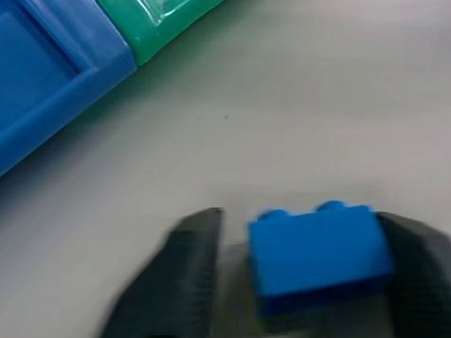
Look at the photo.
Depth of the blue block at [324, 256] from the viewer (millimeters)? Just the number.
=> 87
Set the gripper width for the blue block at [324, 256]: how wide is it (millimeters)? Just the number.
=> 22
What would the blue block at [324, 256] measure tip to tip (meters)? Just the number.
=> 0.032
